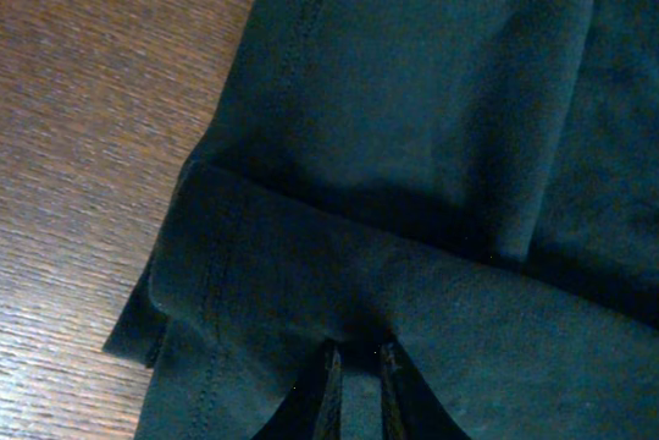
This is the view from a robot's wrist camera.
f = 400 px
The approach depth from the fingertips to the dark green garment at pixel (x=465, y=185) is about 3.4 cm.
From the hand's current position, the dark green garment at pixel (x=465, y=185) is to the right.
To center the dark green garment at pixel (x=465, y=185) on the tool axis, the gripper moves 2.9 cm right and 3.2 cm up.
